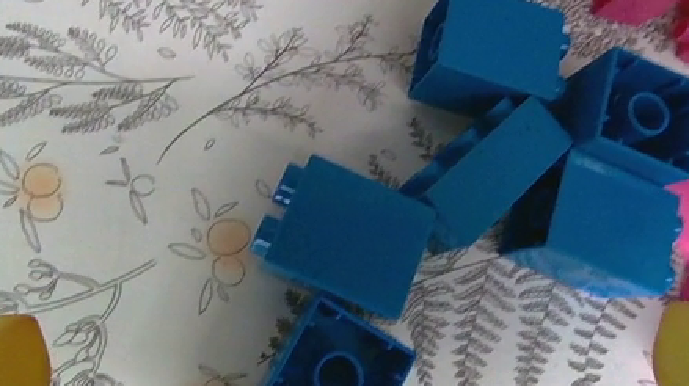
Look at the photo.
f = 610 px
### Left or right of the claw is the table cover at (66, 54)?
left

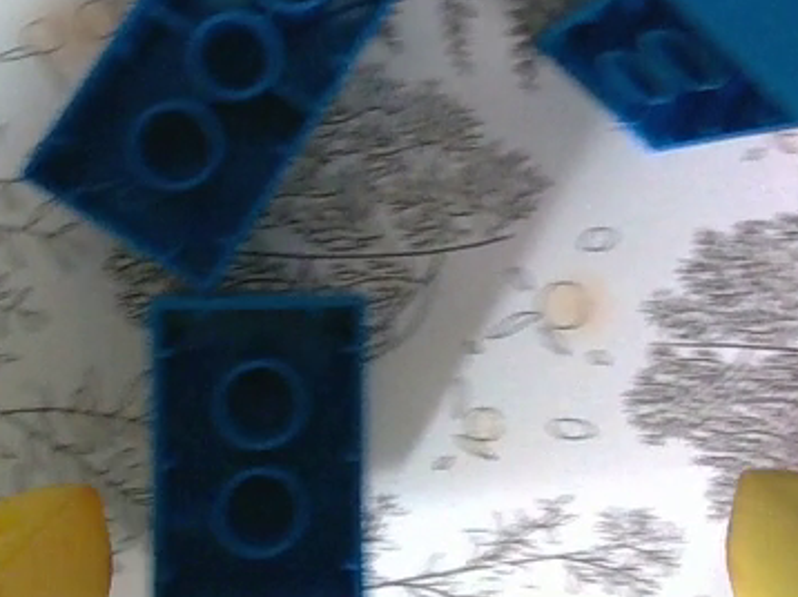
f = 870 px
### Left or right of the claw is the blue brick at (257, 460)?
left

